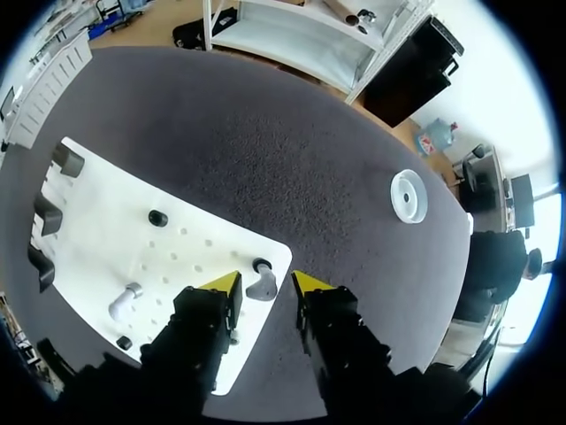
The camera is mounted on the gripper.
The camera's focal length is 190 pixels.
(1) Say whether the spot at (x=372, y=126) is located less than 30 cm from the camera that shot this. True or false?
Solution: True.
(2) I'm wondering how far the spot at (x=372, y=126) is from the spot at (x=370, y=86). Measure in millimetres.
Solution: About 1484 mm.
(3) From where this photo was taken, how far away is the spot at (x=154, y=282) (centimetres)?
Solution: About 11.2 cm.
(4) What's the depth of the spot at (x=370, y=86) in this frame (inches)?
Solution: About 45.1 in.
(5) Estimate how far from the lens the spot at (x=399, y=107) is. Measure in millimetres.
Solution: About 1009 mm.
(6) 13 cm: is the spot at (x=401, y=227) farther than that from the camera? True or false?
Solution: True.
